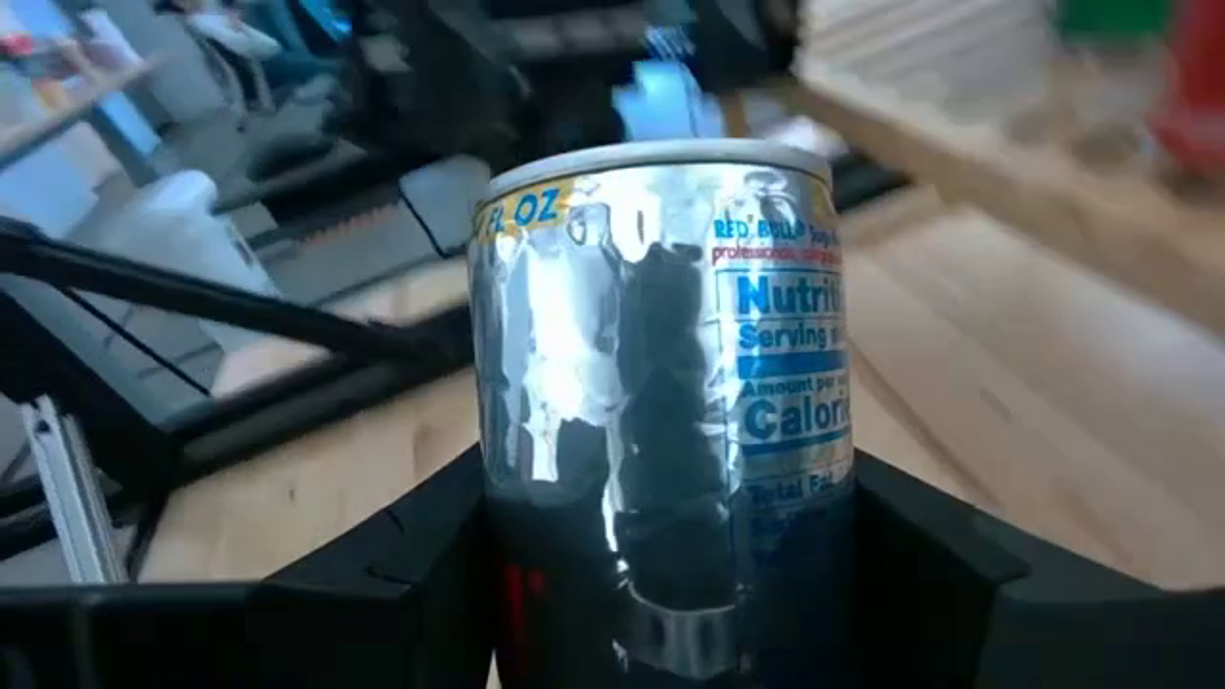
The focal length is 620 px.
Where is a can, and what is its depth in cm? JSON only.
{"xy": [657, 247], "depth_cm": 7.0}
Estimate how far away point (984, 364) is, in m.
0.335
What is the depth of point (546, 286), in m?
0.074
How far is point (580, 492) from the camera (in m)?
0.071
